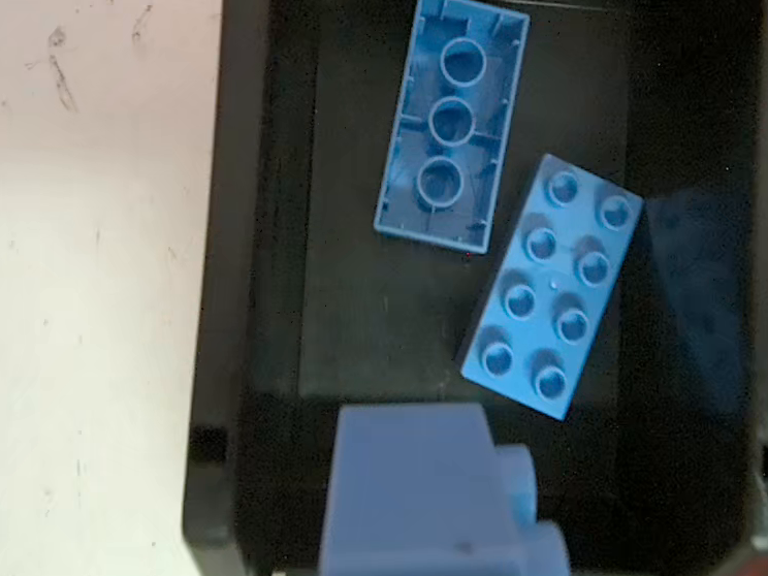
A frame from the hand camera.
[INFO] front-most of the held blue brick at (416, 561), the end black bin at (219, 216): held blue brick
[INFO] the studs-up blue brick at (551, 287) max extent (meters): 0.064
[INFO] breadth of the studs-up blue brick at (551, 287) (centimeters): 3.2
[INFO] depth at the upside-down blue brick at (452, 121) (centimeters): 19.8
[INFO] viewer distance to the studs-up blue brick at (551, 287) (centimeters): 19.5
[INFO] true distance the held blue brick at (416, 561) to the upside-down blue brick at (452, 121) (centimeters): 14.0
